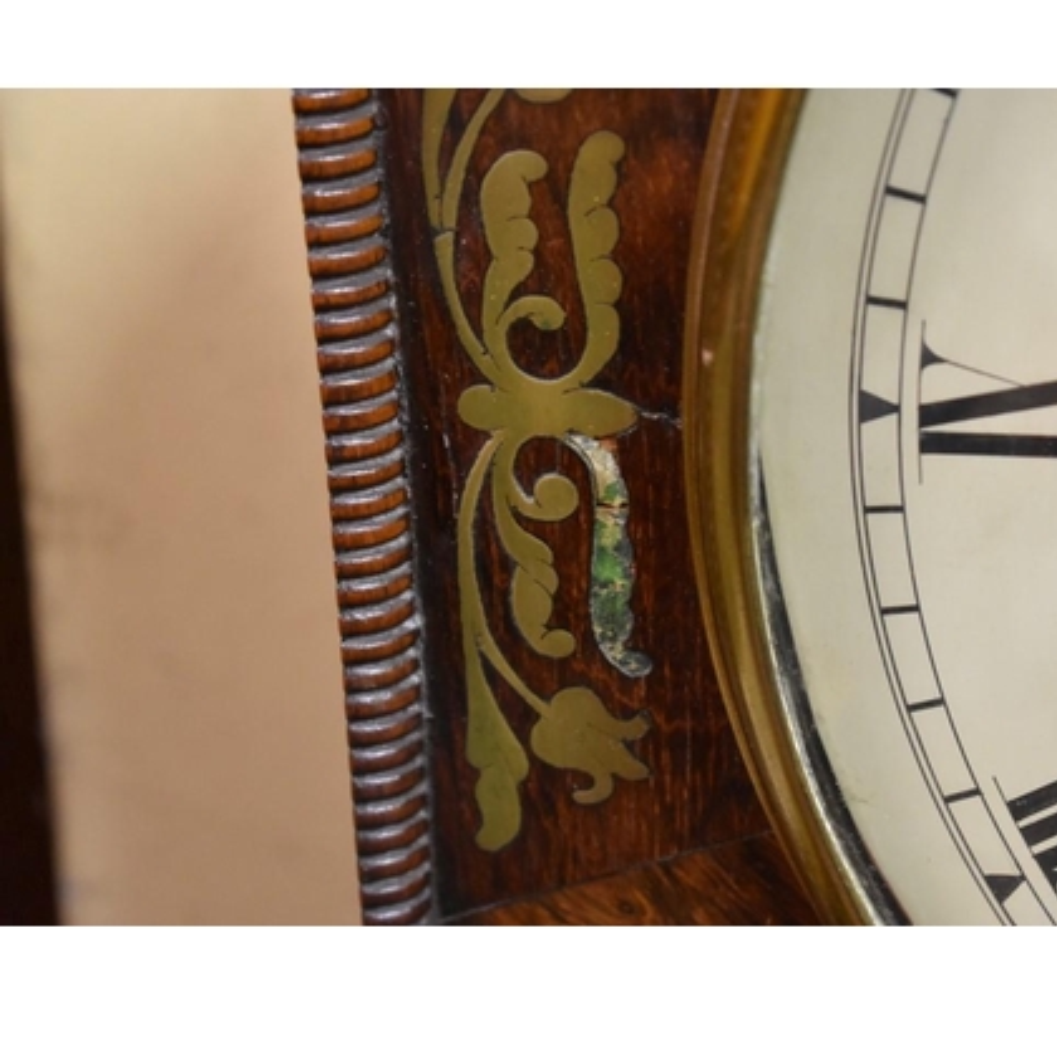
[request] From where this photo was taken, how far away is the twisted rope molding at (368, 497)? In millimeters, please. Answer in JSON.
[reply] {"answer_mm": 404}
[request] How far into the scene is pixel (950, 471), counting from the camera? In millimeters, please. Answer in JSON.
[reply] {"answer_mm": 387}
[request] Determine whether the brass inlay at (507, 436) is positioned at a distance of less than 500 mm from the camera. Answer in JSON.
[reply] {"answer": true}
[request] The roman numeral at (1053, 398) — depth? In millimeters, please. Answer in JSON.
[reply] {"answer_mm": 385}
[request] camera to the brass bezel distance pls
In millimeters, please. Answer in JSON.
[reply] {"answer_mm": 375}
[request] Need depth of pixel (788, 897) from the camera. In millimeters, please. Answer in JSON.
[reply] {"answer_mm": 416}
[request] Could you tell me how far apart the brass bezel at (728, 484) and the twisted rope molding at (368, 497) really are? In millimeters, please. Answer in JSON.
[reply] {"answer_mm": 60}
